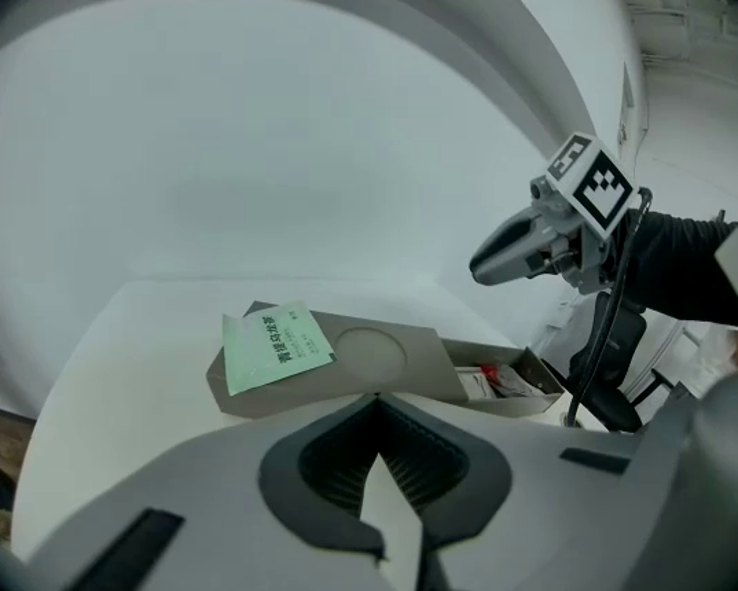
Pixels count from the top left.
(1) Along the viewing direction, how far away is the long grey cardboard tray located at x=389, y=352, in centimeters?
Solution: 22.2 centimeters
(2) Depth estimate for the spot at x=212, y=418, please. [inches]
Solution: 6.4 inches
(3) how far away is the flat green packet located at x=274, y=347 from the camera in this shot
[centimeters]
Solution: 17.5 centimeters
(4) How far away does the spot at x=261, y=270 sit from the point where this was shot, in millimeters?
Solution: 410 millimeters
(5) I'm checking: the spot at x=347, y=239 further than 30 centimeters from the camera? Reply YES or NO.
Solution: YES
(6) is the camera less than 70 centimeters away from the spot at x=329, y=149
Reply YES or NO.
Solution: YES
